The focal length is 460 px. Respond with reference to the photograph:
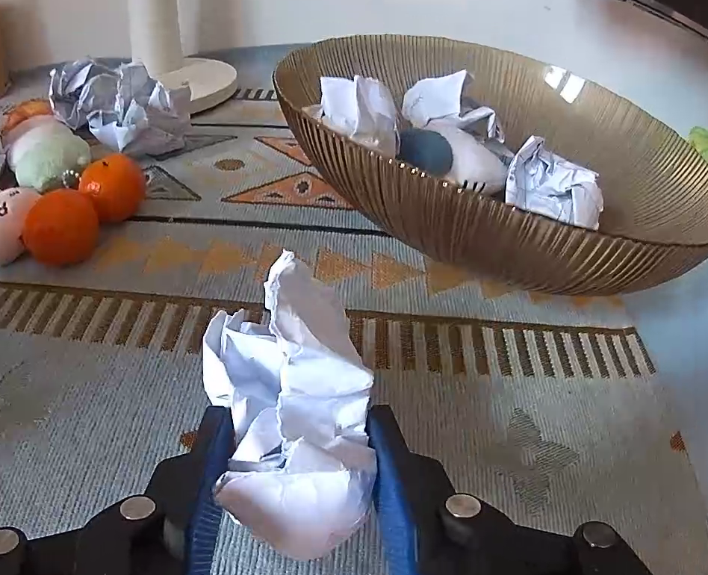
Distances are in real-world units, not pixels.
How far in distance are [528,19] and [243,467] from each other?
1.649 feet

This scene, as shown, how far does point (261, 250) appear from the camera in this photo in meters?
0.220

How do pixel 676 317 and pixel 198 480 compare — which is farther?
pixel 676 317

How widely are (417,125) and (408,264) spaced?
0.120 m

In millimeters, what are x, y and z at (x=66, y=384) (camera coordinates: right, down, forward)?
(-109, 37, 149)

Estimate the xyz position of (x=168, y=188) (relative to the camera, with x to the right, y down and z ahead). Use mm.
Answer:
(-109, -60, 255)

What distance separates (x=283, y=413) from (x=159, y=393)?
0.250 ft

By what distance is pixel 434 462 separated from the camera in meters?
0.093

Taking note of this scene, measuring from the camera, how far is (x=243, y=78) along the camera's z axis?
1.345ft

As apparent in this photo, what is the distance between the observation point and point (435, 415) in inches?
6.44

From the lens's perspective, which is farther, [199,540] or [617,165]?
[617,165]

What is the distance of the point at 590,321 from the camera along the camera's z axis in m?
0.210

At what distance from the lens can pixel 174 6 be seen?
0.345m

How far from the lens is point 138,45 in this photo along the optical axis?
0.353 metres

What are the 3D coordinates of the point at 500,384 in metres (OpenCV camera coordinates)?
(0.060, 0.038, 0.177)

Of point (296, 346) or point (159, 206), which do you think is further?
point (159, 206)

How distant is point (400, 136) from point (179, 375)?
0.161 metres

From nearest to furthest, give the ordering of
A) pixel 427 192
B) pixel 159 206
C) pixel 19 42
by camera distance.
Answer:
pixel 427 192
pixel 159 206
pixel 19 42

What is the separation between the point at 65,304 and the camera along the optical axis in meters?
0.178

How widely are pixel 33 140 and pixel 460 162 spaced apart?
0.269 metres

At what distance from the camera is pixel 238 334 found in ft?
0.390

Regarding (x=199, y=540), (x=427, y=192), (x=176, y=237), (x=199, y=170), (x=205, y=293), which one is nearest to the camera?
(x=199, y=540)

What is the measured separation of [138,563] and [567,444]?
0.155 meters
